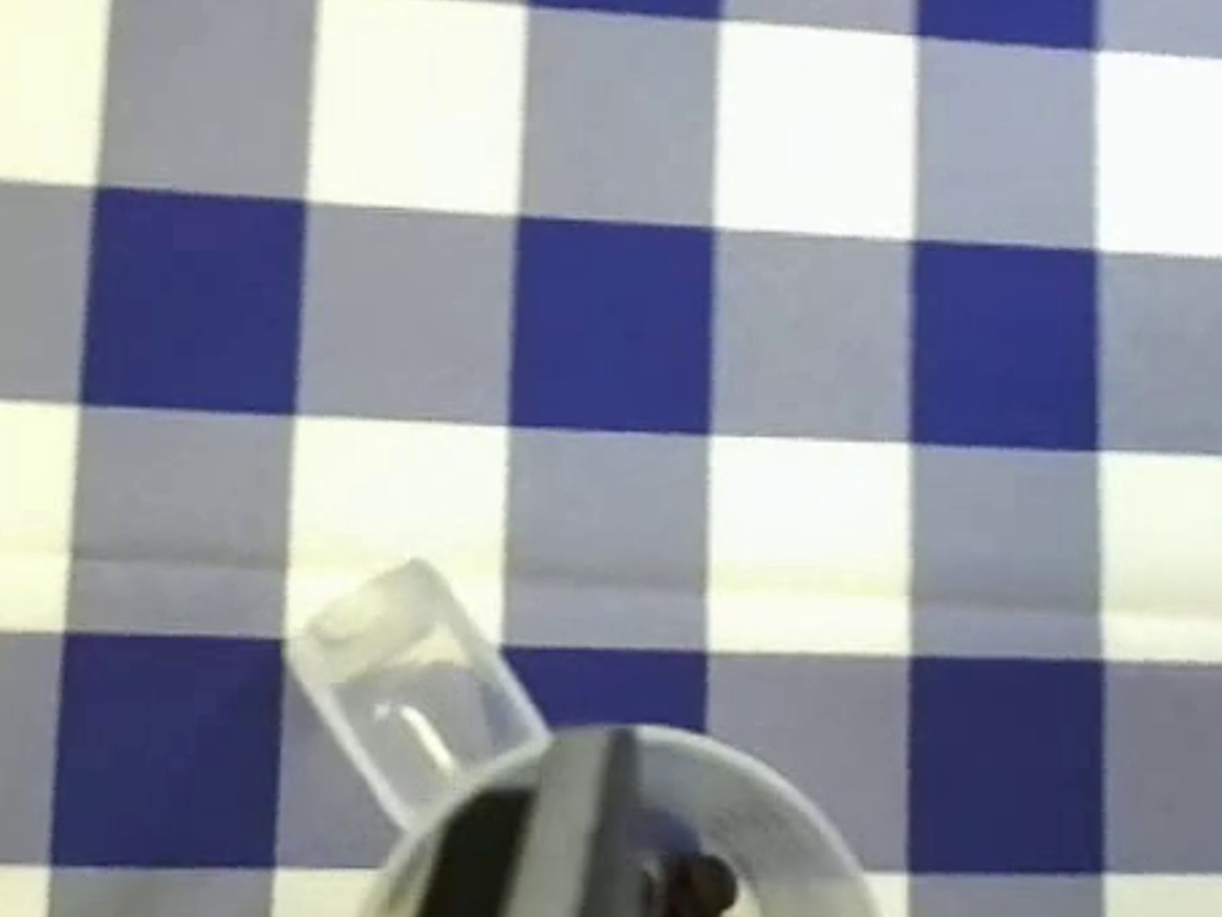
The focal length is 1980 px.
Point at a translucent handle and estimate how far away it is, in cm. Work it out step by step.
Location: (397, 664)
Edge pixels: (337, 738), (486, 639)
Span in the image = sqrt((486 - 337)**2 + (738 - 639)**2) = 179 px
Physical span ~ 3.4 cm
Depth = focal length * physical span / span in the image = 1980 * 3.4 / 179 = 37.6 cm
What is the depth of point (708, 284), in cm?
40.5
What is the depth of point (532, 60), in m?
0.406
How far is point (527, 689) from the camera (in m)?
0.390
